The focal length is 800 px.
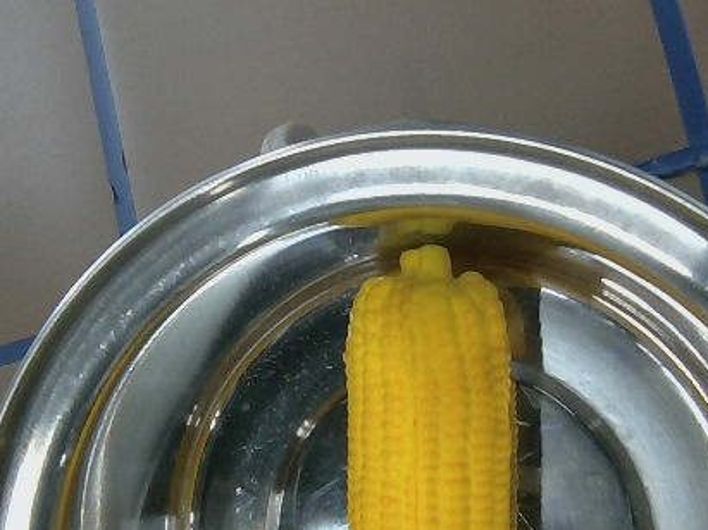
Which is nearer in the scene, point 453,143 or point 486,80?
point 453,143

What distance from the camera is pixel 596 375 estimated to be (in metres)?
0.263

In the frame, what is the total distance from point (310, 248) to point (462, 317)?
0.048 m

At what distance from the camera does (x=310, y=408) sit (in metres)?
0.290

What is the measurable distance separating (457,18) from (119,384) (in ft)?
0.683

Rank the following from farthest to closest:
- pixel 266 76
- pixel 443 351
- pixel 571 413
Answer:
pixel 266 76, pixel 571 413, pixel 443 351

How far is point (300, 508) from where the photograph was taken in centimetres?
29.5

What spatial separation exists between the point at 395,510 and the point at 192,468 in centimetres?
8.5

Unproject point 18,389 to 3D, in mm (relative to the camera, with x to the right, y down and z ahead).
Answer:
(-94, 35, 223)

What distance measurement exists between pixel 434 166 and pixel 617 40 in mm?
161

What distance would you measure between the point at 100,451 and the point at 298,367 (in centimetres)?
7.4

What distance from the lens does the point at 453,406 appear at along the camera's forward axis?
223 millimetres

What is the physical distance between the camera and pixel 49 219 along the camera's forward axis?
381 mm

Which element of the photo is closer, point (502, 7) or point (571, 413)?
point (571, 413)

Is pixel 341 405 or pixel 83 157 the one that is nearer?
pixel 341 405

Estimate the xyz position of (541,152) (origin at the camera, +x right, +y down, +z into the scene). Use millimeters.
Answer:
(45, -27, 193)

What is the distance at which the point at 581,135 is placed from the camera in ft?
1.057

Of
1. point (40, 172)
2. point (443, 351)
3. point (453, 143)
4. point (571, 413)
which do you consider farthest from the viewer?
point (40, 172)

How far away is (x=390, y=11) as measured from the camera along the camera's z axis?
1.146 ft

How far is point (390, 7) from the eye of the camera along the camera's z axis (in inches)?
13.76

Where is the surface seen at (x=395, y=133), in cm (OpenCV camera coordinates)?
(1.1, -3.3, 20.5)

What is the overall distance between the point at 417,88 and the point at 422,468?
0.179 m

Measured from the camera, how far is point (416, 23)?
0.346 meters
